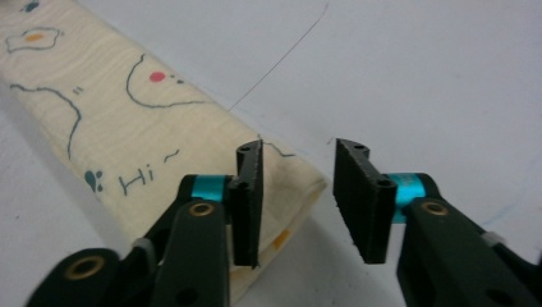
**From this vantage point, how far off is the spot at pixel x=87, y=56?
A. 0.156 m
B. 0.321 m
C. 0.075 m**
A.

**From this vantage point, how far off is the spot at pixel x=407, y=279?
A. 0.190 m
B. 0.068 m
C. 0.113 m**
B.

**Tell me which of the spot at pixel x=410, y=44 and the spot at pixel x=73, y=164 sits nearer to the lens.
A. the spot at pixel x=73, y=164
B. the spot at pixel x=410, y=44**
A.

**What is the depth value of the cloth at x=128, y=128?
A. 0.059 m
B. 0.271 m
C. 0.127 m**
C.

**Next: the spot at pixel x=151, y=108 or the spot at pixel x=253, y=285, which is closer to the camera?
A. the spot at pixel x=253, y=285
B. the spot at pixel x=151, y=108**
A.

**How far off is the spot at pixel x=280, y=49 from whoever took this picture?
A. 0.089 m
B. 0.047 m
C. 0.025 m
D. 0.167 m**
D.

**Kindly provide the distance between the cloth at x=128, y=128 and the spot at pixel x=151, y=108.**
0.014 m

